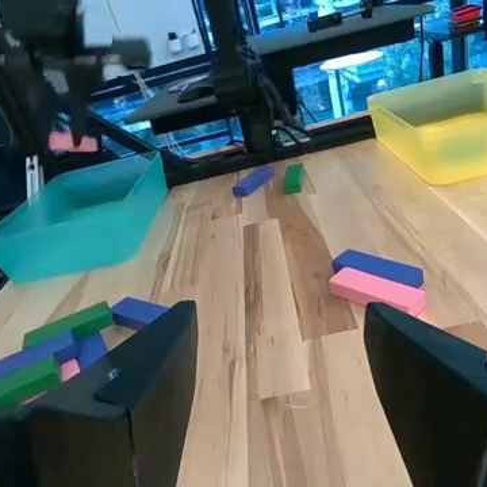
1. Would shifting the gripper to the right, as the camera sees it, shrink its sideways misalignment with the blue block at (378, 265)?
yes
2. Suppose two copies of the blue block at (378, 265) slid sideways at the same speed in opposite directions. Which way, right or left, is the one that exits the photo last going?
left
